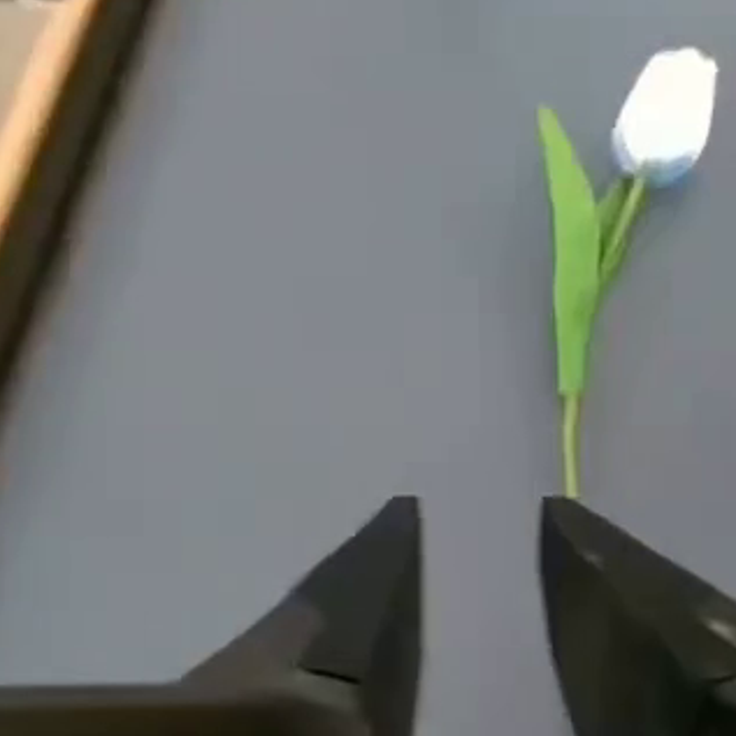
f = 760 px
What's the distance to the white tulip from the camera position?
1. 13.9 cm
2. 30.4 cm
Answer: 2
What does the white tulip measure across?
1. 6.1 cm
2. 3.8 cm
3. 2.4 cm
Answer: 2
